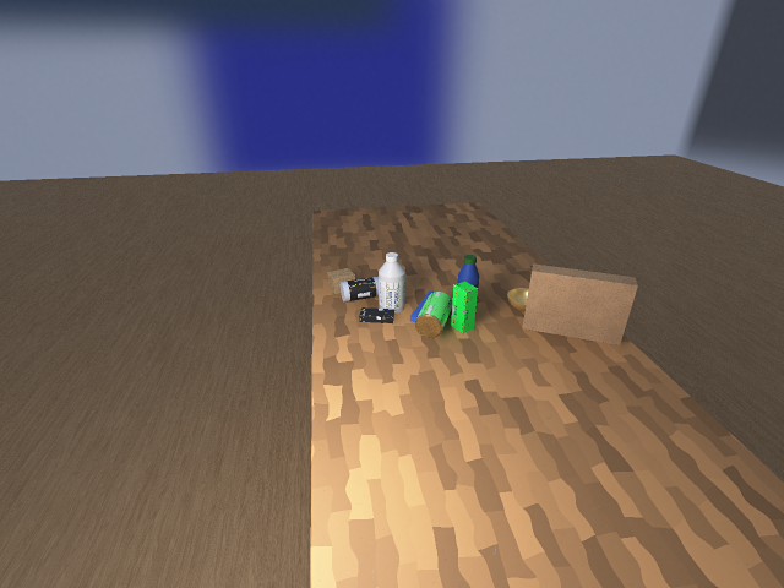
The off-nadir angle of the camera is 61 deg.
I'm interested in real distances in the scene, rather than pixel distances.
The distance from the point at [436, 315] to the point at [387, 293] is 6 inches.
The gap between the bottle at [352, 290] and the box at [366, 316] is 2 inches.
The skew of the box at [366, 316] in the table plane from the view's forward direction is 84 deg.
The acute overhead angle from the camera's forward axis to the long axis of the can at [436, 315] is 19 deg.
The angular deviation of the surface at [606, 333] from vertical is 0 deg.
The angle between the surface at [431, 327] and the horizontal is 90 deg.
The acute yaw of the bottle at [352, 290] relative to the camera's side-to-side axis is 18 deg.
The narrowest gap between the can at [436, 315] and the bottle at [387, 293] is 2 inches.
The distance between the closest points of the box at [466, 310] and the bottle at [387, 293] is 5 inches.
